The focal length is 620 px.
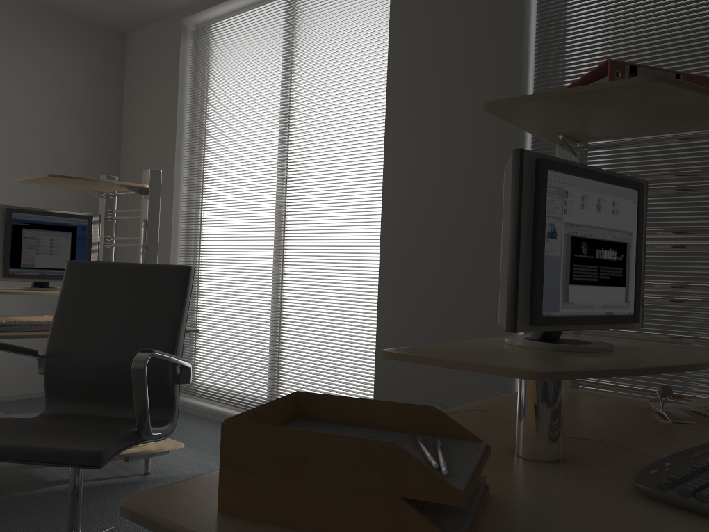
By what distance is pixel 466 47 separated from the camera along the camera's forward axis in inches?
121

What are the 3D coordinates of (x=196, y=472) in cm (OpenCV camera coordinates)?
(-80, 105, 313)

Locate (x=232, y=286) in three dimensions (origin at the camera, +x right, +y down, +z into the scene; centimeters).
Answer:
(-85, 14, 428)

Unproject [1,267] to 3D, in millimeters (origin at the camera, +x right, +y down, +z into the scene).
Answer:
(-1738, 7, 3038)

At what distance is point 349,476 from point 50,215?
9.71 ft

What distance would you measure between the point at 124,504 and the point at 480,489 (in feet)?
1.53

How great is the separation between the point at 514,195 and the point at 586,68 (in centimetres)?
183

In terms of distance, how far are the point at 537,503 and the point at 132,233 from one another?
185 inches

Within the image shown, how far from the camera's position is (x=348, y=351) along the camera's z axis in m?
3.60

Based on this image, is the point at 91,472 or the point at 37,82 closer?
the point at 91,472

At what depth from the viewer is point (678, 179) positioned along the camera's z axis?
8.21 ft

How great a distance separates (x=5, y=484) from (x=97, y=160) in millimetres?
2924

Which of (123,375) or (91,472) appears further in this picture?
(91,472)

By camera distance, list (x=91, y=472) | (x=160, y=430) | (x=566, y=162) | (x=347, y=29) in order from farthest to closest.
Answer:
(x=347, y=29)
(x=91, y=472)
(x=160, y=430)
(x=566, y=162)

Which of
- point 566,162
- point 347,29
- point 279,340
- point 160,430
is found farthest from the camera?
point 279,340

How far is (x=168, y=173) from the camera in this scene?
4.73m

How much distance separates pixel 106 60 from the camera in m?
5.08

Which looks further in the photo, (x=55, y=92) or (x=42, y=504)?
(x=55, y=92)

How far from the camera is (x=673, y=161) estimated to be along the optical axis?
2514 millimetres

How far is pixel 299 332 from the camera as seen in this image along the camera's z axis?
12.6 ft

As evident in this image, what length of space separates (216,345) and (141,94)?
216 cm

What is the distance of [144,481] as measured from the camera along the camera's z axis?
2968mm

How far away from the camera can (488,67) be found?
3.00m
